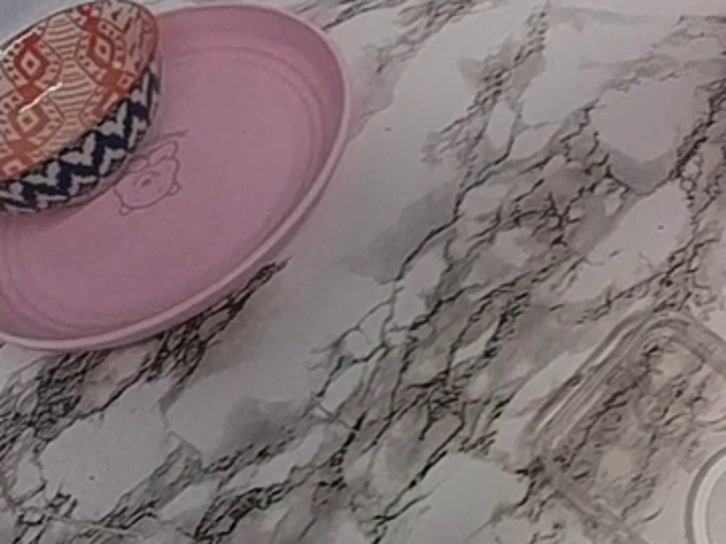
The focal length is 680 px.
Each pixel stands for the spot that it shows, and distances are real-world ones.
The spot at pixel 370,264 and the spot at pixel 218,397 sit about 8 centimeters from each other.
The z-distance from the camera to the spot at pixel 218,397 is 24 centimeters.
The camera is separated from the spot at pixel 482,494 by 20 centimeters.
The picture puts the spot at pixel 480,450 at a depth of 21 centimeters.
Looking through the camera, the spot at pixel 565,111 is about 29 centimeters away.
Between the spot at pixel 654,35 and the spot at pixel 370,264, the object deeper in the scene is the spot at pixel 654,35.
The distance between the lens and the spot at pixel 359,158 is 29 centimeters.
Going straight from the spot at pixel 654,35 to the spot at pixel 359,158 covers 17 centimeters.
